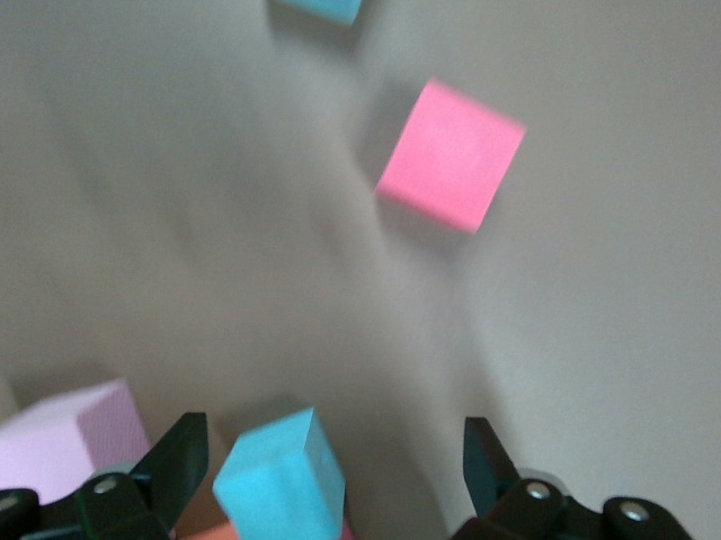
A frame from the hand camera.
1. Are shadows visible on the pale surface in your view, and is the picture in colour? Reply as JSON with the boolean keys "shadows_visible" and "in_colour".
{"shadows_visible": true, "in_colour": true}
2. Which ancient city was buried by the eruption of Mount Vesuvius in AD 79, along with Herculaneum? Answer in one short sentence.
The city of Pompeii was buried by the eruption.
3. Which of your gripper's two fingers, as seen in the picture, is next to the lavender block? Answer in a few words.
The left finger
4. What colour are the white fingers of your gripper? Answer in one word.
Black
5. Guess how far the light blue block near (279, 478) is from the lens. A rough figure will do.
25 centimeters
